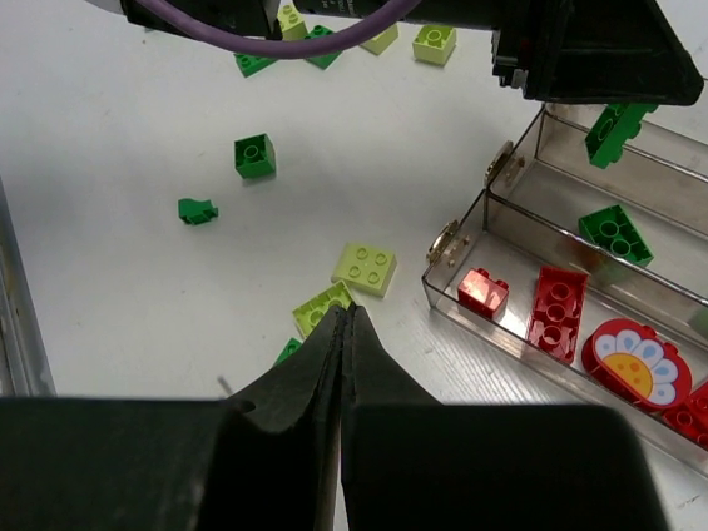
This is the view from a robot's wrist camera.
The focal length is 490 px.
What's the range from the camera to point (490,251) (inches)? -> Approx. 15.2 inches
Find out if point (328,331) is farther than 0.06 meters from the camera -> Yes
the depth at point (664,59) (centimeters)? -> Approx. 22.2 centimeters
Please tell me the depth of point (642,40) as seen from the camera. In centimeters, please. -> Approx. 21.8 centimeters
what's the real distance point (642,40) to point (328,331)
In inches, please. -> Approx. 8.1 inches
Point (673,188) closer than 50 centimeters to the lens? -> Yes
